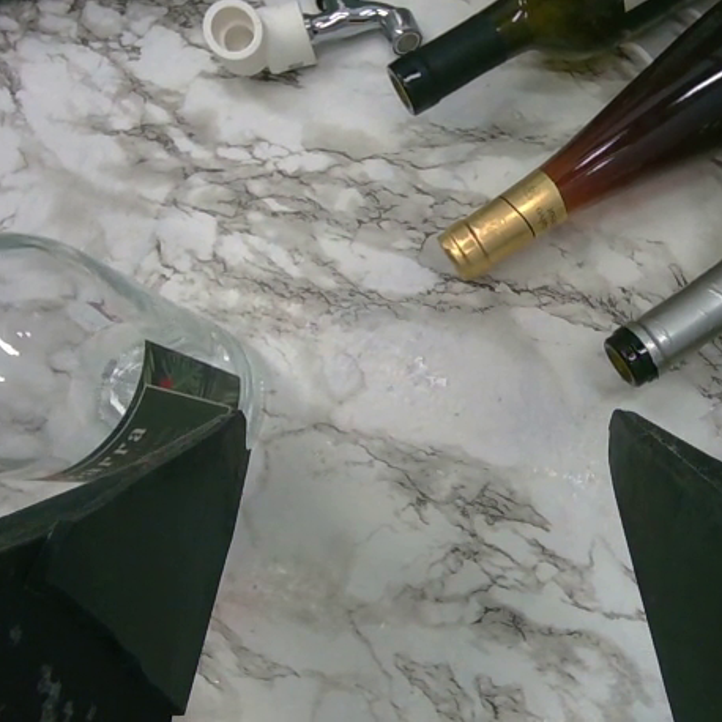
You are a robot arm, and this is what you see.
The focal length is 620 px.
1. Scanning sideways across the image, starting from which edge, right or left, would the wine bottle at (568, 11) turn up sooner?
right
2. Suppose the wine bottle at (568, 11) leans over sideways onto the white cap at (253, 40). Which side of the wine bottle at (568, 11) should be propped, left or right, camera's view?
left
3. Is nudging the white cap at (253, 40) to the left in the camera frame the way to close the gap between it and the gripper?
no
